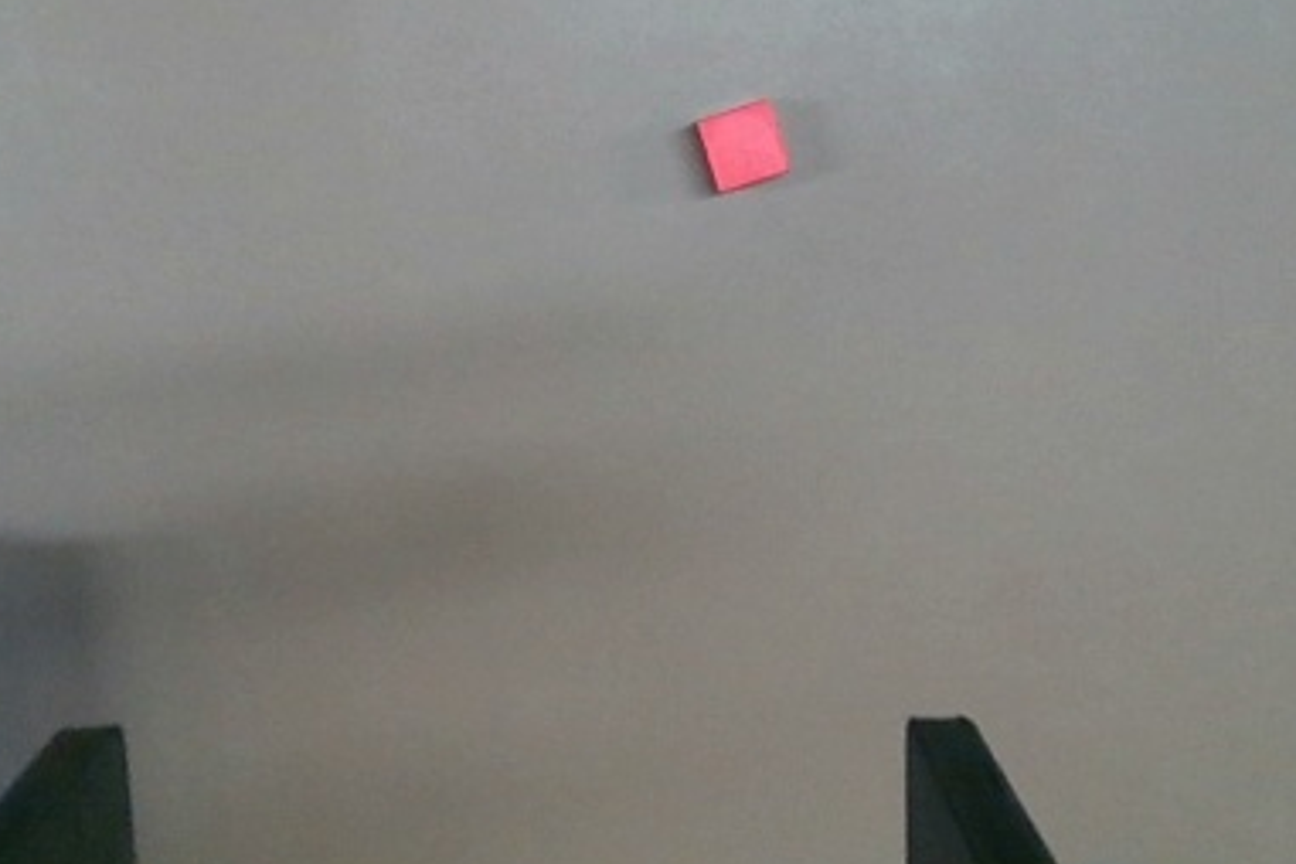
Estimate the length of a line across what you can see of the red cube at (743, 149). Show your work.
True size ≈ 3.9 cm
Endpoints: (730, 109), (756, 186)
Apparent size = √((756 − 730)² + (186 − 109)²) = 81 px
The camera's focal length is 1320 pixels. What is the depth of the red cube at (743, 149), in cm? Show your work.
Distance = focal length × true size ÷ apparent size = 1320 × 3.9 ÷ 81 = 63.6 cm
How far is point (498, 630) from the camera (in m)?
0.689
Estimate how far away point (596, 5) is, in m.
0.648
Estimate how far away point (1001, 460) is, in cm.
66.7
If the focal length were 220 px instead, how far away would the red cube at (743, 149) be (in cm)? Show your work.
Distance = focal length × true size ÷ apparent size = 220 × 3.9 ÷ 81 = 10.6 cm
